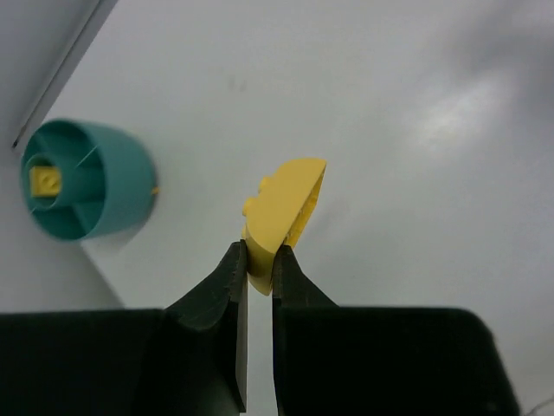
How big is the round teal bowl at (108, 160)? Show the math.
Real size: about 13.5 cm
Opposite edges: (88, 122), (88, 237)
Size in the image = 237 - 122 = 115 px
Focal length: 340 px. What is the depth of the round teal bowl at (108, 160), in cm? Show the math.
Distance = focal length * real size / size in the image = 340 * 13.5 / 115 = 39.9 cm
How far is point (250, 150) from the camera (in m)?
0.413
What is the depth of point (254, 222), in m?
0.134
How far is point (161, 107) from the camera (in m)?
0.454
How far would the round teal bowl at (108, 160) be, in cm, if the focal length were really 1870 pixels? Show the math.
Distance = focal length * real size / size in the image = 1870 * 13.5 / 115 = 219.5 cm
